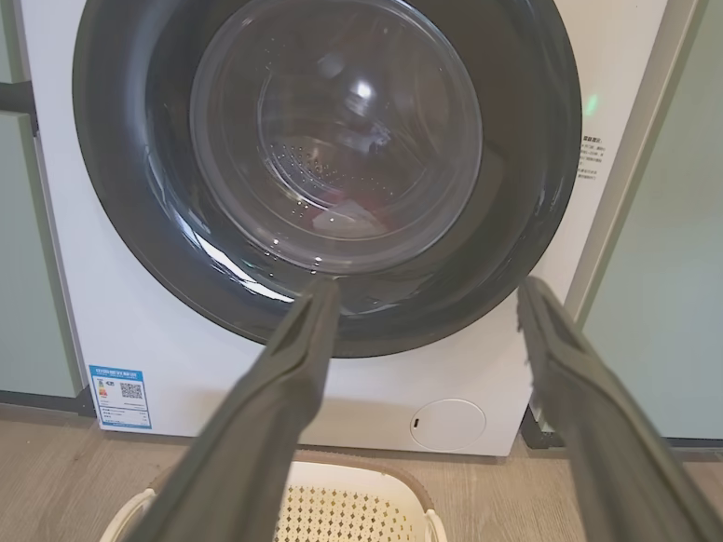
Looking through the camera, the shut door at (126, 149) is about 485 millimetres away.
Between the point at (69, 492) and the point at (707, 140), the nearer to the camera turns out to be the point at (707, 140).
Comparing how far the point at (649, 87) and the point at (296, 236) are from the camera, the nearer is the point at (649, 87).
From the viewpoint of this photo, the point at (436, 251) is 513 millimetres away.
The camera's distance to the point at (513, 180) comes out to 459 millimetres.
The camera is separated from the point at (478, 125) by 454 millimetres.
